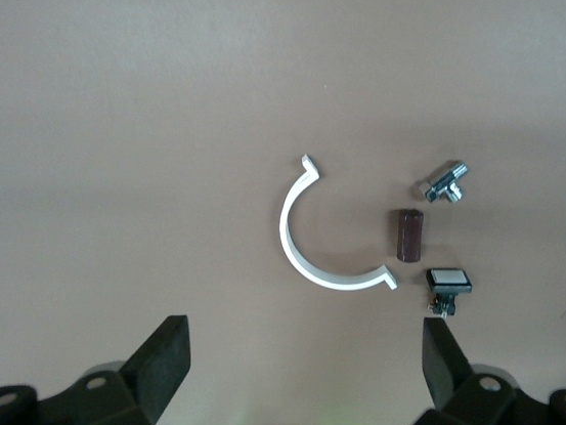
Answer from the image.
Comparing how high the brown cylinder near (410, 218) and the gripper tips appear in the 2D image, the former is higher.
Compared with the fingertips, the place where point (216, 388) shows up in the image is lower.
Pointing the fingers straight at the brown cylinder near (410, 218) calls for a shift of 10.5 cm right and 0.1 cm up.
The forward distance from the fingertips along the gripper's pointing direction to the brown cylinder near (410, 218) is 31.0 cm.
